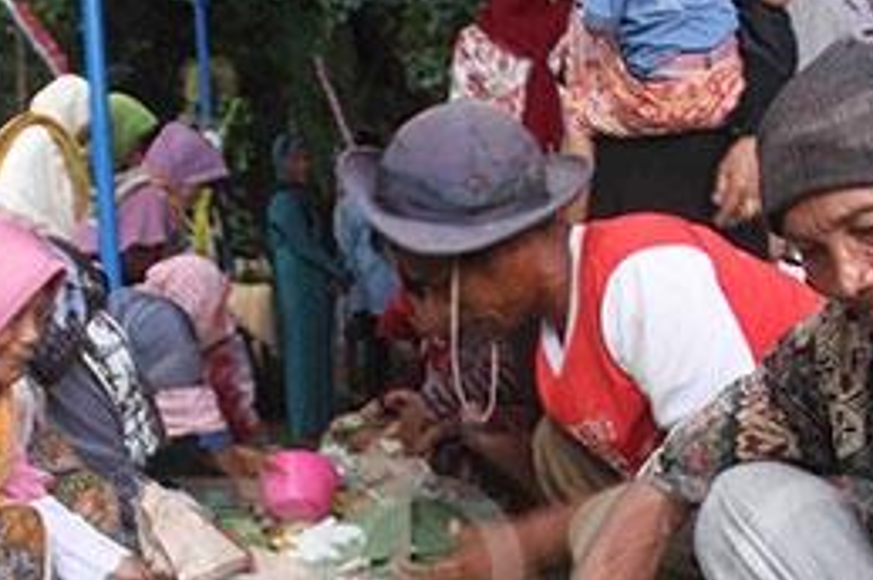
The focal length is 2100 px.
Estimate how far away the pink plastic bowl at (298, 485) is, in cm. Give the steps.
Edges: (257, 483), (340, 483)
True size ~ 27.6 cm
Size in the image = 340 - 257 = 83 px
Depth = focal length * true size / size in the image = 2100 * 27.6 / 83 = 698.3 cm
